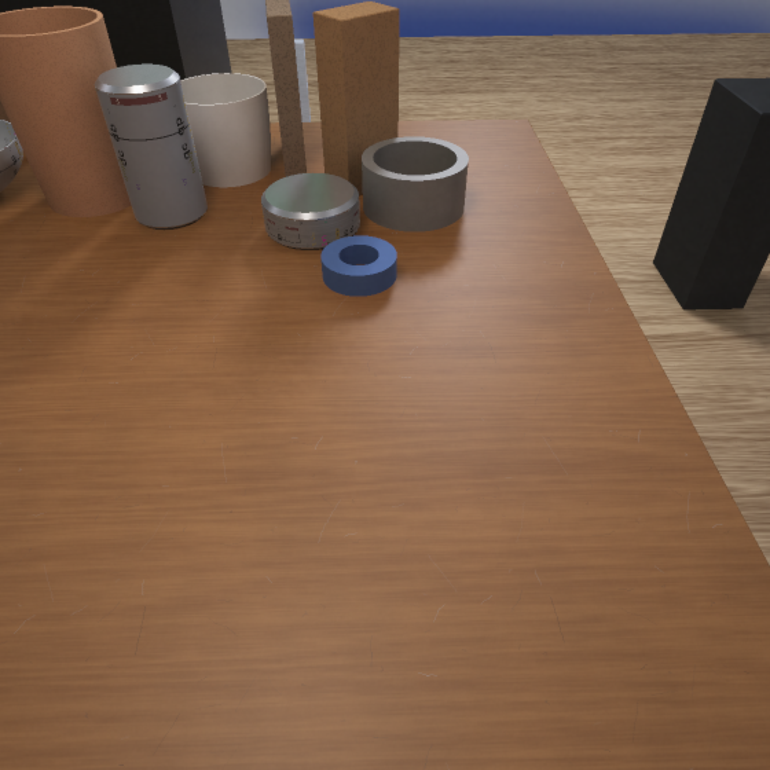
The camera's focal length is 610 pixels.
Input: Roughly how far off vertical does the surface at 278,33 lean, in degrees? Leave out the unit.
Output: 0
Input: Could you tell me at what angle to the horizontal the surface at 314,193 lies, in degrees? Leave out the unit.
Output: 0
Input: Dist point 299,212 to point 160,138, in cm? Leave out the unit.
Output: 13
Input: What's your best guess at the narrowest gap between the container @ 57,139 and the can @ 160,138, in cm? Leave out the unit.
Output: 1
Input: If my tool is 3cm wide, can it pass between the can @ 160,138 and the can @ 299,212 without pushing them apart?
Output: yes
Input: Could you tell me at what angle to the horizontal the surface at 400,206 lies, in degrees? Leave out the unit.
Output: 90
